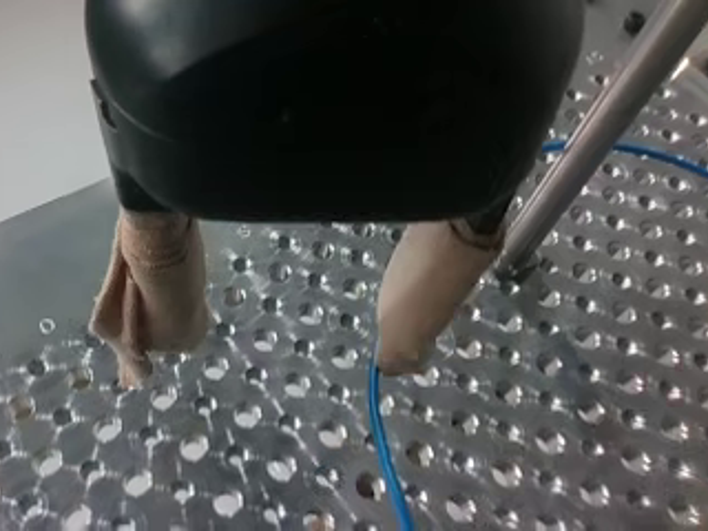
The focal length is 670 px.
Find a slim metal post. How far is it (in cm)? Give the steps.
Position in the image: (594, 127)
Edges: (584, 118), (617, 141)
Apparent size = sqrt((617 - 584)**2 + (141 - 118)**2) = 40 px
Physical size ~ 1.1 cm
Depth = focal length * physical size / apparent size = 670 * 1.1 / 40 = 18.4 cm
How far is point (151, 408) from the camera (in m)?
0.221
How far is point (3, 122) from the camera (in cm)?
28.0
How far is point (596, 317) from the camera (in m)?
0.250
